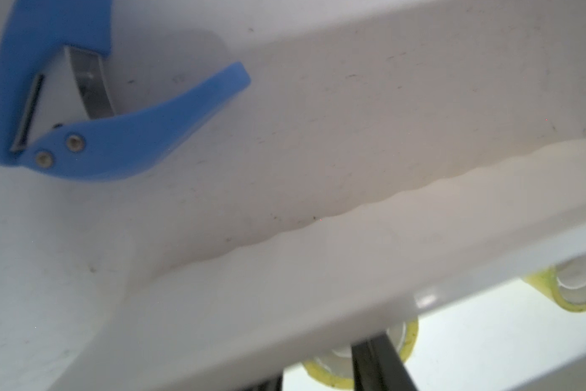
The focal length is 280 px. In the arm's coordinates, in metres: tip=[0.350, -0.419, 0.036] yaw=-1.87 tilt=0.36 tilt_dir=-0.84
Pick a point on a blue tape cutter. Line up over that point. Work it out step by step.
Blue tape cutter: pixel (77, 142)
Where the gripper would land: (312, 279)
Error right in the image ≈ -0.066 m
Error up in the image ≈ 0.057 m
Image right, in the arm's axes = (cos(yaw), sin(yaw)) = (cos(-1.87), sin(-1.87)) = (-0.295, -0.956)
Image up, in the arm's axes = (-sin(yaw), cos(yaw)) = (0.956, -0.295)
Move = error right × image right + error up × image up = -0.066 × (-0.295, -0.956) + 0.057 × (0.956, -0.295) = (0.074, 0.046) m
Target = tip + move = (0.350, -0.419) + (0.074, 0.046) = (0.424, -0.373) m
Length of the move = √(0.074² + 0.046²) = 0.087 m
Lined up before the move (within 0.02 m)? 0.087 ≥ 0.02, so no
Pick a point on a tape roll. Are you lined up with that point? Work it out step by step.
Tape roll: pixel (582, 282)
Where the gripper would land: (312, 279)
Error right in the image ≈ 0.111 m
Error up in the image ≈ -0.003 m
Image right, in the arm's axes = (cos(yaw), sin(yaw)) = (cos(-1.87), sin(-1.87)) = (-0.295, -0.956)
Image up, in the arm's axes = (-sin(yaw), cos(yaw)) = (0.956, -0.295)
Move = error right × image right + error up × image up = 0.111 × (-0.295, -0.956) + (-0.003) × (0.956, -0.295) = (-0.036, -0.105) m
Target = tip + move = (0.350, -0.419) + (-0.036, -0.105) = (0.314, -0.524) m
Length of the move = √((-0.036)² + (-0.105)²) = 0.111 m
Lined up (within 0.02 m)? 0.111 ≥ 0.02, so no
